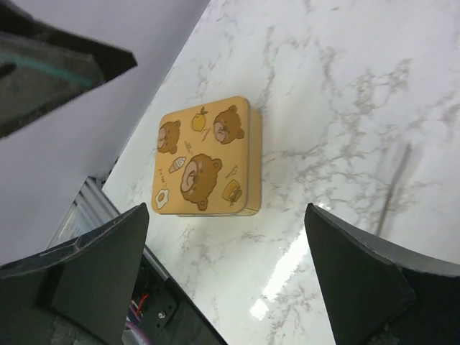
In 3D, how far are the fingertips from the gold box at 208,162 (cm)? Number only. 29.3
